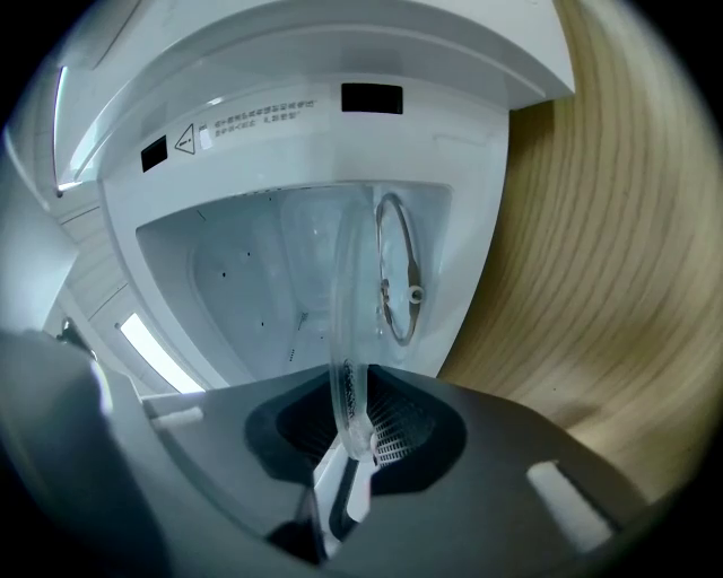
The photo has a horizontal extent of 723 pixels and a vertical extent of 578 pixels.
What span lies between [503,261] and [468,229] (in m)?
0.039

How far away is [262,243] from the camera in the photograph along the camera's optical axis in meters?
0.254

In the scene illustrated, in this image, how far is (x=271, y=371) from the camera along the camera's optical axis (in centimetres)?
23.4

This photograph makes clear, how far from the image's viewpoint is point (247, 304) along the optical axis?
0.216 metres

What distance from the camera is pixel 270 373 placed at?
229 mm

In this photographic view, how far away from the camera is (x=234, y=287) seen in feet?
0.616

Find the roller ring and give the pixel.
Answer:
[395, 283]

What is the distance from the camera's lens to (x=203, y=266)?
0.440ft

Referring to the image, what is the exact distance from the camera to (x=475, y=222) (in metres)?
0.071

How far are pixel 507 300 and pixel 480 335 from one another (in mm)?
37

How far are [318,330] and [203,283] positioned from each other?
262mm

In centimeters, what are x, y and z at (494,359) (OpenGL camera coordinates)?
(9.1, -5.1, -9.5)

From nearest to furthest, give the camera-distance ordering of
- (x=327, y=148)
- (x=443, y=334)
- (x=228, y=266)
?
(x=327, y=148)
(x=443, y=334)
(x=228, y=266)

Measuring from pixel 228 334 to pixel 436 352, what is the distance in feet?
0.675

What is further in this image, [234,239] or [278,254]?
[278,254]

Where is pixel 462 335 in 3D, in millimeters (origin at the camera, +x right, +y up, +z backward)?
(85, -43, -129)

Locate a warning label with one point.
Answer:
[243,114]

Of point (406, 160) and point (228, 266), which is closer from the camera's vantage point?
point (406, 160)

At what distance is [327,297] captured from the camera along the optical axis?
0.382 metres
